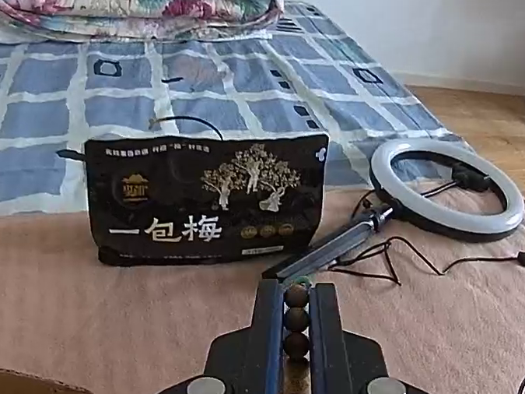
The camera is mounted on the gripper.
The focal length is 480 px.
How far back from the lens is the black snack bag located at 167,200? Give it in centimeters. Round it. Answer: The black snack bag located at 167,200 appears at a camera distance of 45 centimeters.
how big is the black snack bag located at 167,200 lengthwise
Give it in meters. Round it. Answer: The longest side of the black snack bag located at 167,200 is approximately 0.23 meters.
